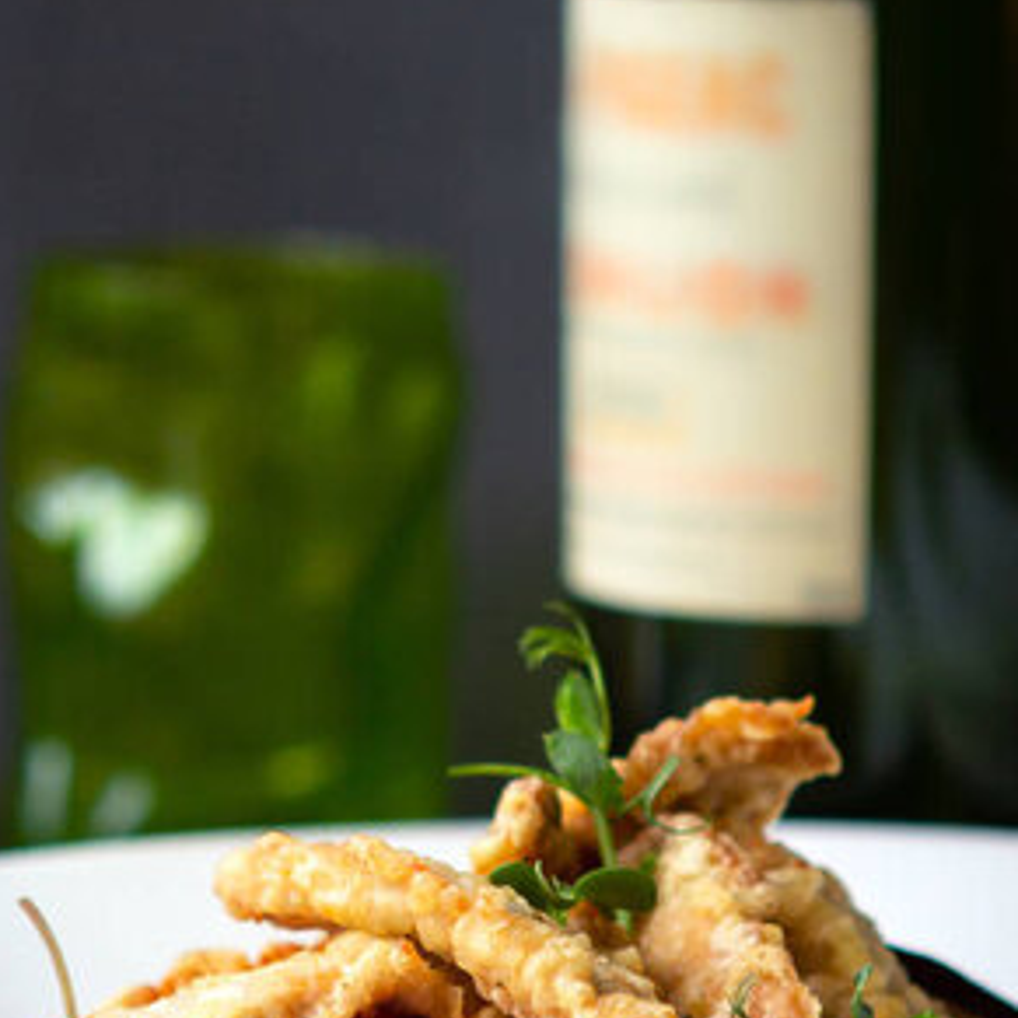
Please tell me the depth of the green herb garnish at [582, 778] as seen from the camera. roughly 63.6cm
in the picture how much farther away the spot at [932, 208] is than the fried fish slice at [533, 981] roughly 35.3cm
I need to know: is the spot at [802, 194] nearer the camera than the spot at [652, 823] is? nope
how about the spot at [411, 1016], is it farther than 30cm from the camera yep
how far is the green herb garnish at [582, 778] from the fried fish slice at [533, 981] in real life roughly 5.3cm
What distance is there between the spot at [932, 208] and the spot at [652, 823]? roughly 32.9cm
